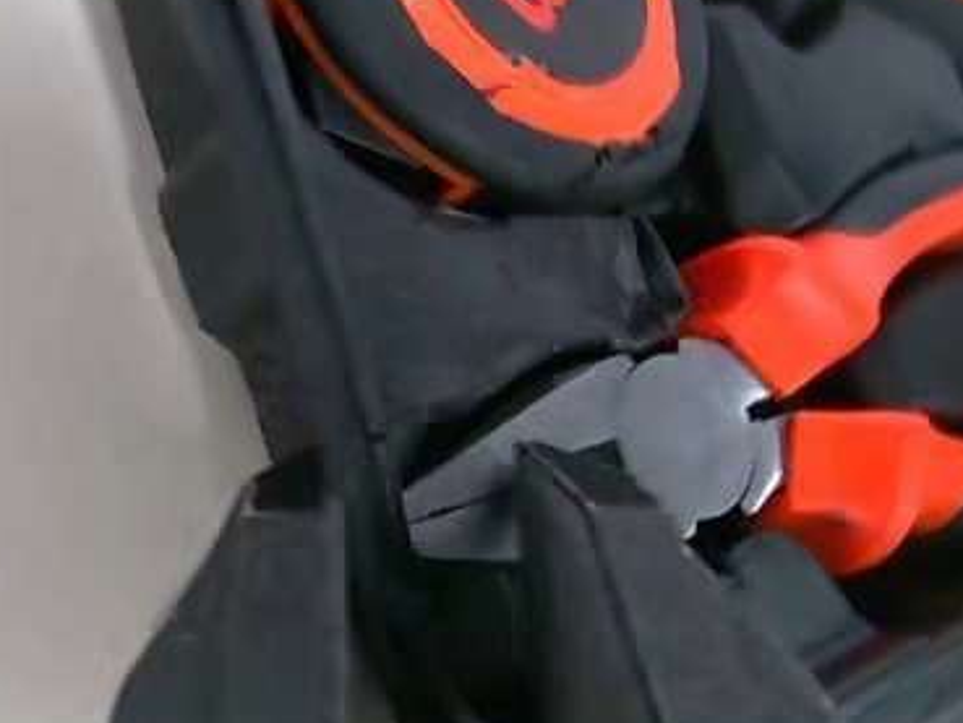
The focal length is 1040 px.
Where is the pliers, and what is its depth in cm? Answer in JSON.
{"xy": [852, 481], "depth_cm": 11.8}
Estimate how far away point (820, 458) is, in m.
0.118
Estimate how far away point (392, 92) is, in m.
0.100
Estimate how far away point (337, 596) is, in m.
0.073
